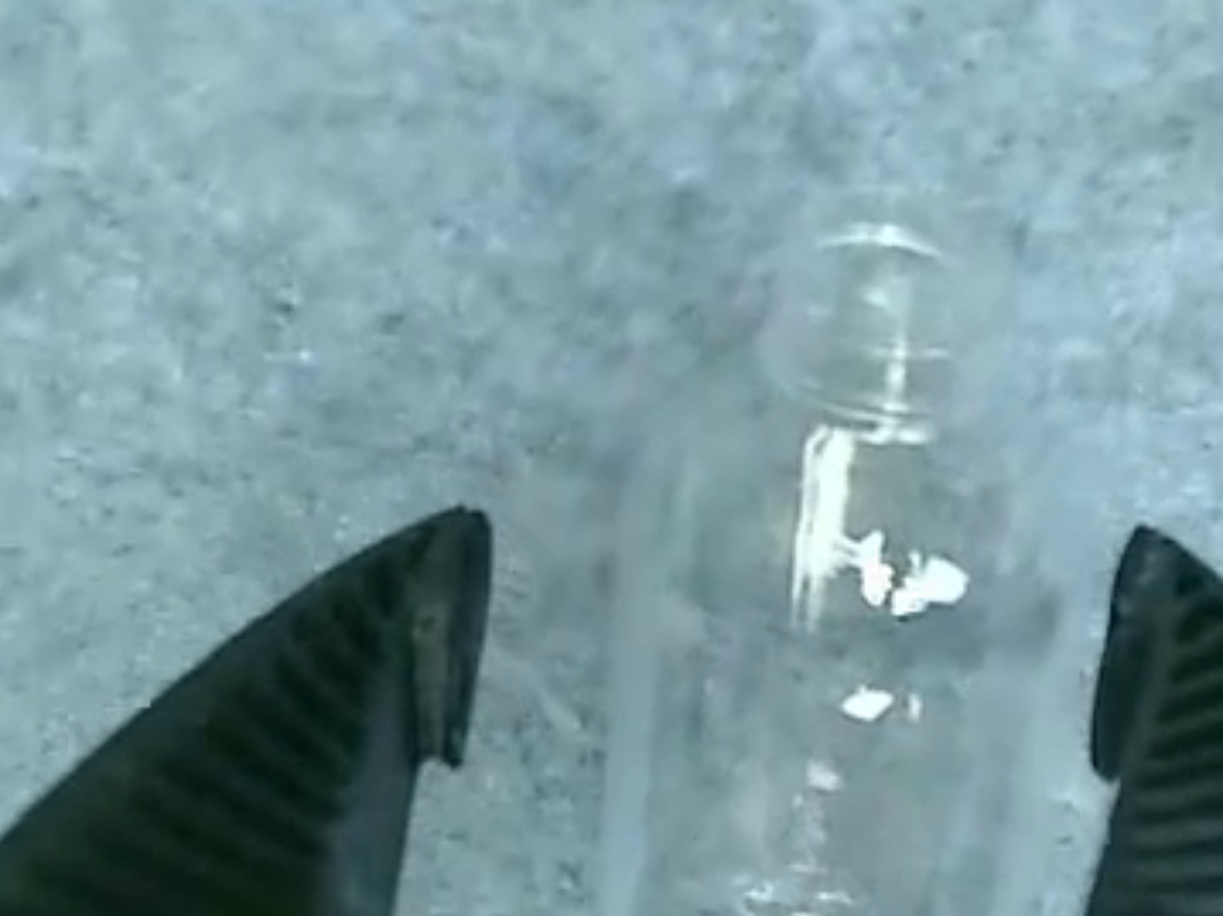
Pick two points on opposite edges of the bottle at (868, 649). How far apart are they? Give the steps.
True size ≈ 4.6 cm
Edges: (616, 636), (1052, 659)
Apparent size = sqrt((1052 - 616)^2 + (659 - 636)^2) = 437 px
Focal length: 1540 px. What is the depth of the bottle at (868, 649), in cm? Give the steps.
Distance from the camera = focal length * true size / apparent size = 1540 * 4.6 / 437 = 16.2 cm
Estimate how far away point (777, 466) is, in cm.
15.5
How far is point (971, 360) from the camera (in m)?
0.15
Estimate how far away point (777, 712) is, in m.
0.17
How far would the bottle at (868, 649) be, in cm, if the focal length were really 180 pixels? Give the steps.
Distance from the camera = focal length * true size / apparent size = 180 * 4.6 / 437 = 1.9 cm
